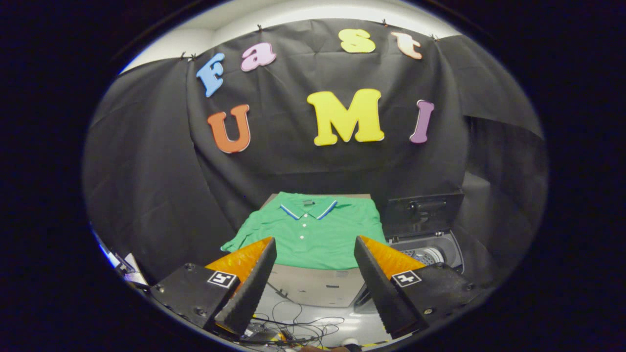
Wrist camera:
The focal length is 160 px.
Which is closer to where the photo was taken from, the drum near (425,255) or the green polo shirt near (313,230)?
the green polo shirt
Does the low counter near (313,288) lie beyond 40 cm of the camera? (Y/N)
N
Report the point-to-point distance between the green polo shirt near (313,230) and the drum near (425,255). [cm]
50.7 cm
What distance is the spot at pixel (267,211) from the camera at? [cm]
46.8 cm
How far is the spot at pixel (439,181) to the spot at pixel (447,145)? [cm]
27.2 cm
What's the depth of the spot at pixel (447,145) in this frame? [cm]
69.3 cm
Estimate depth: the spot at pixel (248,101). [cm]
70.4 cm
